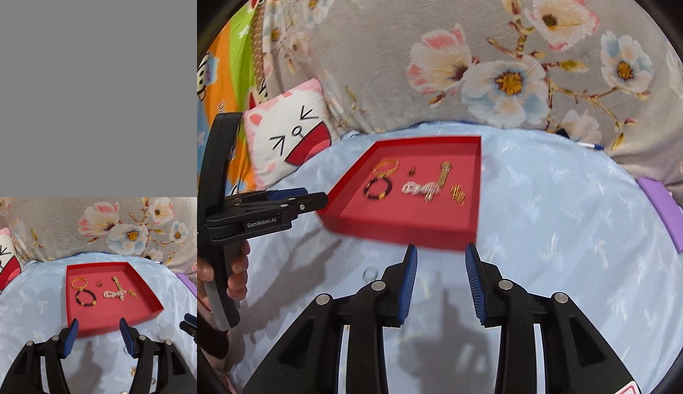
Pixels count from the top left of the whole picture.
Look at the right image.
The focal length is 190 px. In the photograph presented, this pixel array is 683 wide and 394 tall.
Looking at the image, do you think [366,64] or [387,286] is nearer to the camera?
[387,286]

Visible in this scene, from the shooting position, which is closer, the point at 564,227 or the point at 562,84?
the point at 564,227

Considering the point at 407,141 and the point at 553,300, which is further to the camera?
the point at 407,141

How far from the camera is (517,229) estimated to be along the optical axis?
0.810ft

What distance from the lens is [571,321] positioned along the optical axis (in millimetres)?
51

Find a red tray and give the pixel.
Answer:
(409,232)

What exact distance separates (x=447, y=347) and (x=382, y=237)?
0.159 meters

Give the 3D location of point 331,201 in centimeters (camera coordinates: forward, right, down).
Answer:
(28.0, -18.5, -0.4)

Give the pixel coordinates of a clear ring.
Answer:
(370, 274)

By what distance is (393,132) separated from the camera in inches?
21.65

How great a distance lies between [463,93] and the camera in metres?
0.420

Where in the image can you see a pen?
[590, 146]

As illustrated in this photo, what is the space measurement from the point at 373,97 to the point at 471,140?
1.166ft

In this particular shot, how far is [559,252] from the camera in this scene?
0.683 ft

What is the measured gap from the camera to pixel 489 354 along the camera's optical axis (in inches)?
5.26

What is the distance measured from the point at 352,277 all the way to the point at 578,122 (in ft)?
1.880

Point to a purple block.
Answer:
[662,209]

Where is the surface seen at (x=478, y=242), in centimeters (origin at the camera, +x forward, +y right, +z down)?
(23.9, 4.9, 5.0)

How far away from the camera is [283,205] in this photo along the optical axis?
116mm

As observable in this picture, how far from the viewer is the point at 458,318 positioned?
0.551ft

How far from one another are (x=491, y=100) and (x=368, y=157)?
0.328m
